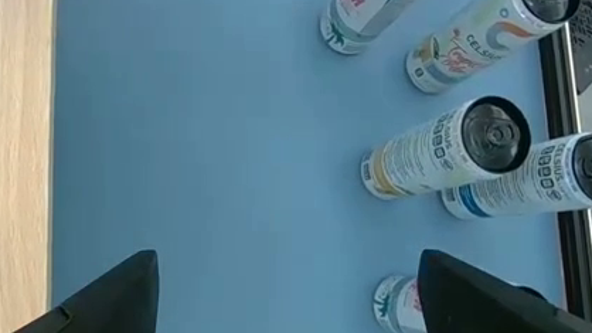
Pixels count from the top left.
The point at (x=500, y=85) lies at roughly 53cm from the camera.
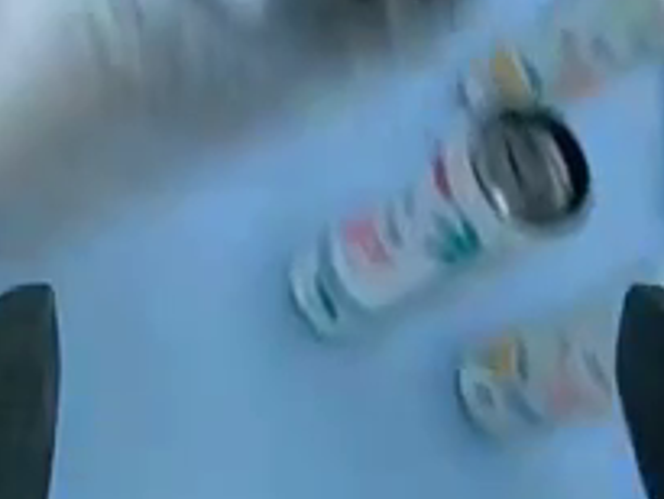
The point at (x=30, y=115) lies at roughly 18cm from the camera.
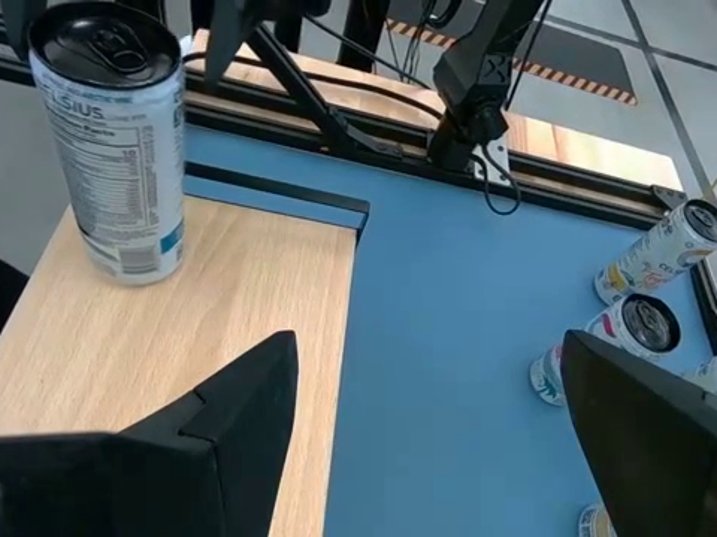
The point at (x=580, y=258) lies at roughly 61cm from the camera.
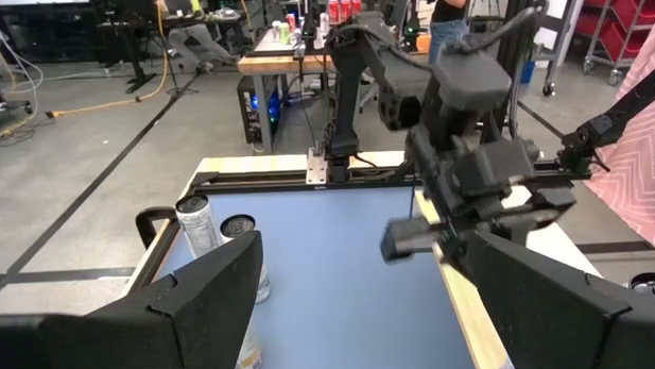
The point at (x=28, y=294) lies at roughly 160cm from the camera.
